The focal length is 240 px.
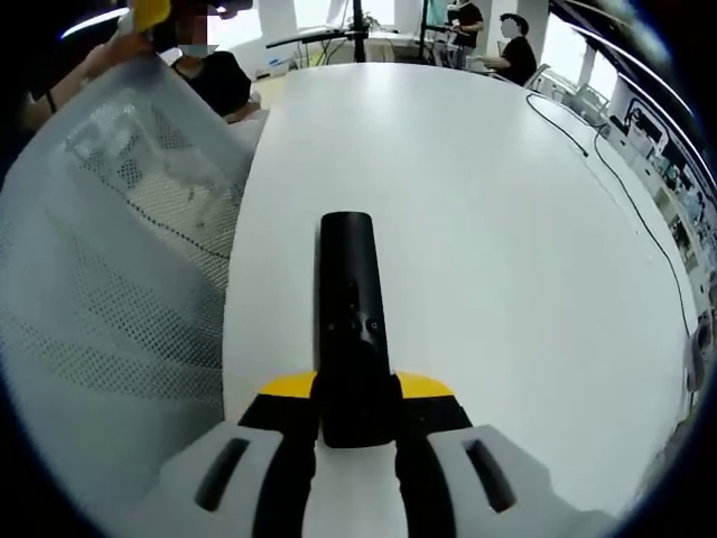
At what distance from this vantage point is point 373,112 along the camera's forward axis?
289 mm

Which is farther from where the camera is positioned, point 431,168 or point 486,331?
point 431,168

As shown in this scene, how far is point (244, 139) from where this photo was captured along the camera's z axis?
9.13 inches

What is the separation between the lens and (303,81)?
41.3 cm

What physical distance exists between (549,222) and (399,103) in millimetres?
285

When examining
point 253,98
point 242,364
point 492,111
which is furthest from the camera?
point 253,98

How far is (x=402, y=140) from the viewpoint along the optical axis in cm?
24.4

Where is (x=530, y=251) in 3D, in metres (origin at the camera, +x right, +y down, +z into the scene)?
(0.150, -0.015, 0.163)

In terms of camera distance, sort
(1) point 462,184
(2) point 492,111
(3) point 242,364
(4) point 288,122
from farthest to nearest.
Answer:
(2) point 492,111
(4) point 288,122
(1) point 462,184
(3) point 242,364

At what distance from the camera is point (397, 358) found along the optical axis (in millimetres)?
131

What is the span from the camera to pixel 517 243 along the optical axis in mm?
167

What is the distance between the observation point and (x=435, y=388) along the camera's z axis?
8.5 cm

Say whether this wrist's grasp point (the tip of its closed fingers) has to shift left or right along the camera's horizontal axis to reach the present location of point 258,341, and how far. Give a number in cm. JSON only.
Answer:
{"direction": "left", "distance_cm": 7.5}

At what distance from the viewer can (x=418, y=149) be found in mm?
233

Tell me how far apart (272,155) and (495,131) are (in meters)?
0.322

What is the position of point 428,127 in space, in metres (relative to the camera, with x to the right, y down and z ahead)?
(0.096, -0.188, 0.263)

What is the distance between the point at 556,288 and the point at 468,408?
4.91 inches

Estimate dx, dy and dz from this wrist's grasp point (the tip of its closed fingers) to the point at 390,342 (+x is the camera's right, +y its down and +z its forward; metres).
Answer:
(0.009, -0.011, 0.009)

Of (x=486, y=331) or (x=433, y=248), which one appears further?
(x=433, y=248)

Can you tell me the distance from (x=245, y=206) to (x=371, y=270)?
139mm

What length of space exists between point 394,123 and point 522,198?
0.186 metres

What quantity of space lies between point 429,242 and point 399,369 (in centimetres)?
9.4

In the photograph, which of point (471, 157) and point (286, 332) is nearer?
point (286, 332)

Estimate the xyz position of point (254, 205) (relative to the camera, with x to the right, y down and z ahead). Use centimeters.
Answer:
(-9.4, -5.8, 20.0)

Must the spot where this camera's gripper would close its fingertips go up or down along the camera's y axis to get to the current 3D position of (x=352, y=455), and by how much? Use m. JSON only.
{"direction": "down", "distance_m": 0.050}

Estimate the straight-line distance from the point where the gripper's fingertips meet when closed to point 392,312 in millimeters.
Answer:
35

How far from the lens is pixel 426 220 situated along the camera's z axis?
0.595 feet
